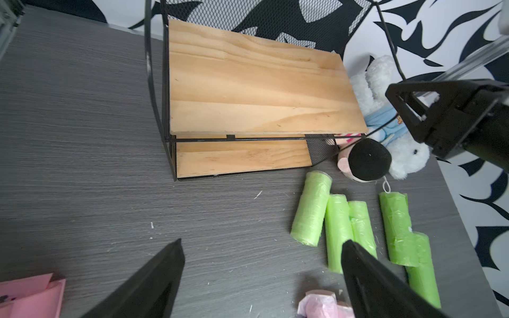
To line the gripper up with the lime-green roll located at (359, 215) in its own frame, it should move 21.2 cm right and 19.3 cm down.
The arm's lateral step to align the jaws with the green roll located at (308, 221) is 9.3 cm right.
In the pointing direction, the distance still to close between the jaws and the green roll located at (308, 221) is 18.4 cm.
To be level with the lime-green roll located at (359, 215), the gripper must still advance 21.7 cm.
